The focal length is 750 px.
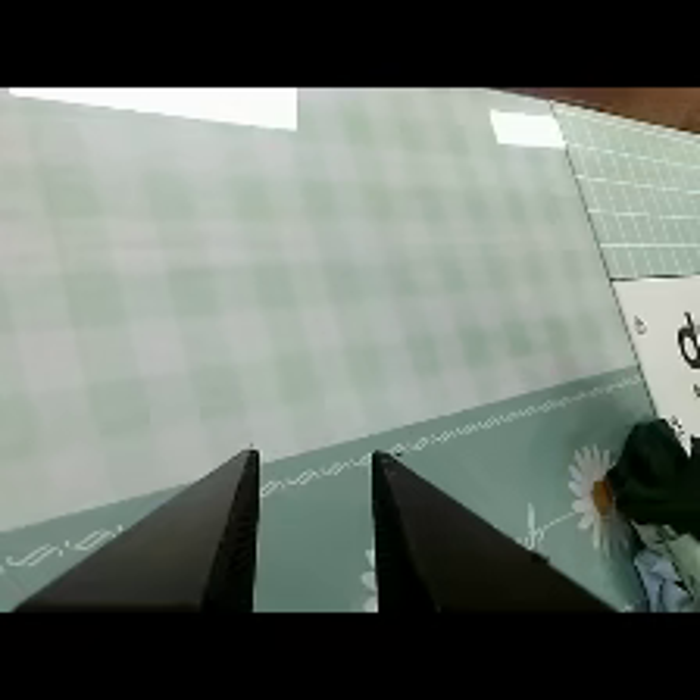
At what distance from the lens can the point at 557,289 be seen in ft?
2.922

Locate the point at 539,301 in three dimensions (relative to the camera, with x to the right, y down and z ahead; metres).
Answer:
(0.243, -0.069, 0.857)

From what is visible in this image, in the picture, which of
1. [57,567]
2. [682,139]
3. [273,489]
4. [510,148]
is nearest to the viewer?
[57,567]

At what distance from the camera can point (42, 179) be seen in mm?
508

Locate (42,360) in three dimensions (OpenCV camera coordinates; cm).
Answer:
(-17.9, -0.1, 47.3)

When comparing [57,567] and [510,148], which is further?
[510,148]

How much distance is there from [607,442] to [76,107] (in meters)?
0.657

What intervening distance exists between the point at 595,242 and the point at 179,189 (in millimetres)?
617

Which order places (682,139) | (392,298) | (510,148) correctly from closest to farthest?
(392,298)
(510,148)
(682,139)

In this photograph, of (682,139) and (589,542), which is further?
(682,139)

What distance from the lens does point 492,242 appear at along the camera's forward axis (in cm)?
83.0

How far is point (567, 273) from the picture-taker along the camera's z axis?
2.998 ft

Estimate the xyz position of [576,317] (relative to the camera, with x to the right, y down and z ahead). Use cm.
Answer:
(30.0, -5.4, 89.9)

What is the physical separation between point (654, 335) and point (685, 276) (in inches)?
7.14

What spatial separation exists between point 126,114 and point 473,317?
39.0 cm

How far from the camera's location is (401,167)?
0.764 m

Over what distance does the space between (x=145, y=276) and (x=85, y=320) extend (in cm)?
5.9

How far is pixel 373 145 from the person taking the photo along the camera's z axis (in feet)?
2.447

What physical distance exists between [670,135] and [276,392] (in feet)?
3.260

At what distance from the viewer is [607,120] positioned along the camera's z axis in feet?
3.666

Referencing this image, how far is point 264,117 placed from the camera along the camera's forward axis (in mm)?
660

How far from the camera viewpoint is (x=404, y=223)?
0.743 m

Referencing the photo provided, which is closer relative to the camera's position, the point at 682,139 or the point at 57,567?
the point at 57,567
